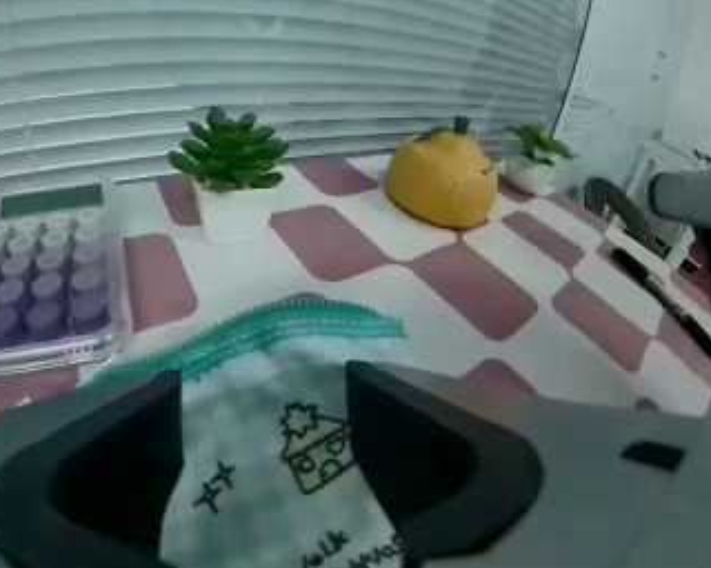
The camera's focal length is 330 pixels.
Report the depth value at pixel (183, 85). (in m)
0.228
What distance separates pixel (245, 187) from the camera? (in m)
0.185
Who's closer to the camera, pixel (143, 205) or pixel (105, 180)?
pixel (105, 180)
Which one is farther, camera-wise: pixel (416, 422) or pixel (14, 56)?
pixel (14, 56)
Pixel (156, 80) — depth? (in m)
0.211
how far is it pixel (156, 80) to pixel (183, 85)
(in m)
0.025
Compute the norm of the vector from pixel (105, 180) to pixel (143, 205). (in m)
0.037
